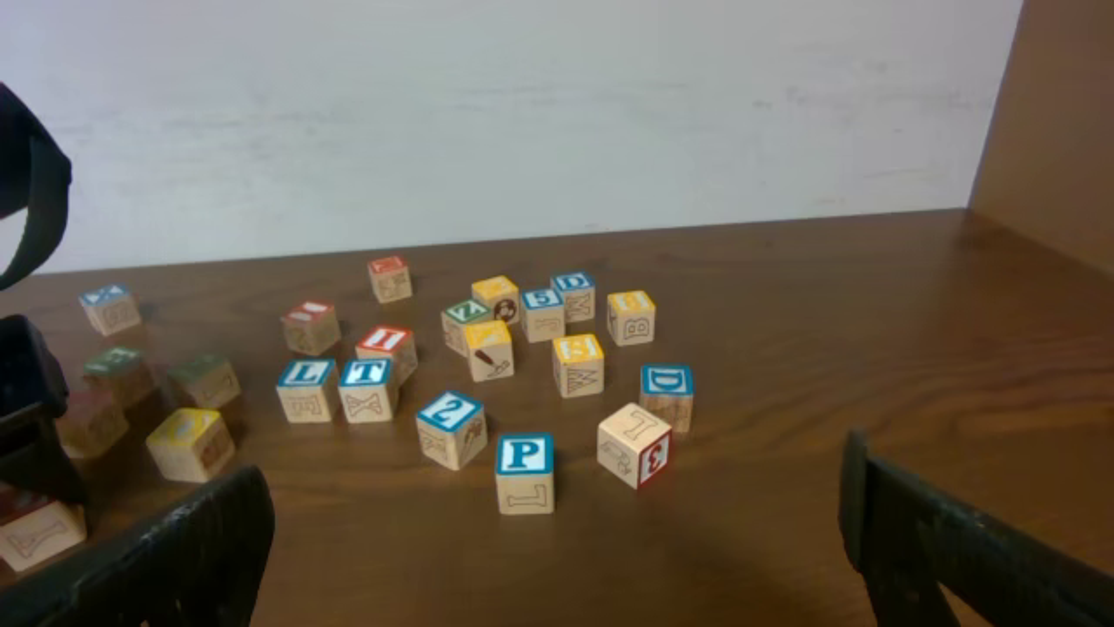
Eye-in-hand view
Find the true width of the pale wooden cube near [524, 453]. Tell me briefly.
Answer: About 0.029 m, judging by the image.
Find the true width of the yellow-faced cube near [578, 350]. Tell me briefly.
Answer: About 0.032 m, judging by the image.
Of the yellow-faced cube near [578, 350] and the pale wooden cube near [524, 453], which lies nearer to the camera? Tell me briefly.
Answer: The pale wooden cube sits closer.
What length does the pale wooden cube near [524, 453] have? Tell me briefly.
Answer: Approximately 0.041 m.
